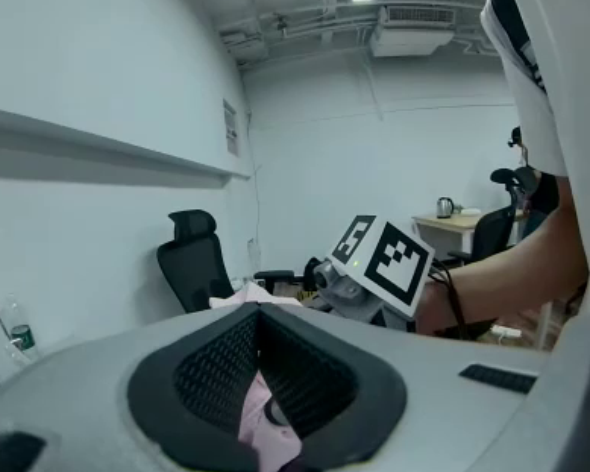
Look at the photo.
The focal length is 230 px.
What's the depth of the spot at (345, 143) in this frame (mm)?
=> 2622 mm
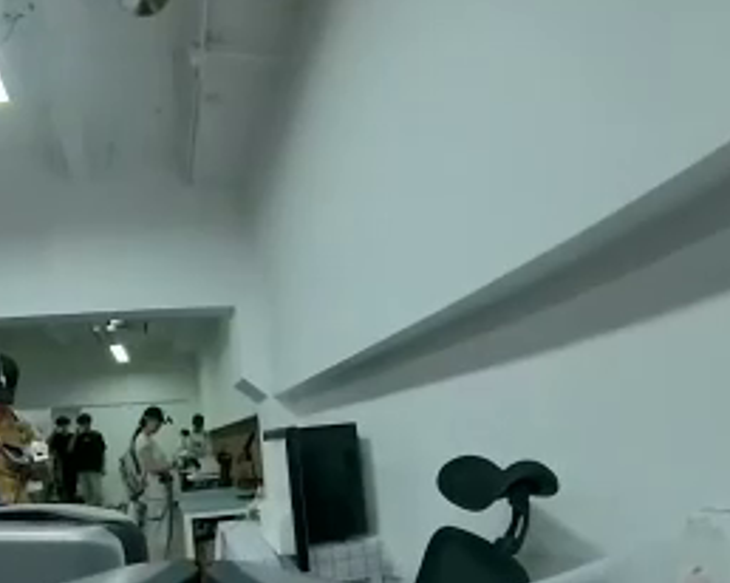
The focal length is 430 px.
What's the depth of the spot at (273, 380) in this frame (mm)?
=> 2719 mm
